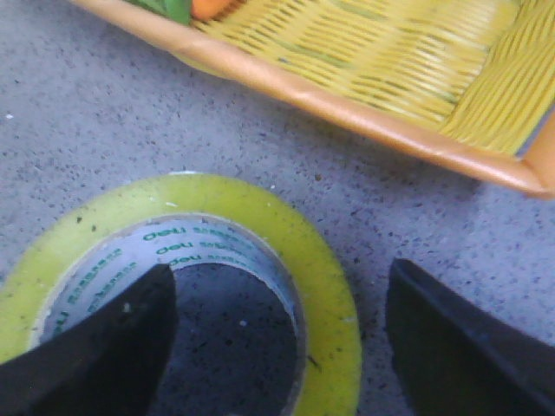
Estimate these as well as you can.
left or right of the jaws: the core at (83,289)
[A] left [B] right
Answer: A
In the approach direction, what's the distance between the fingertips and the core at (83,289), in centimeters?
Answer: 1.9 centimeters
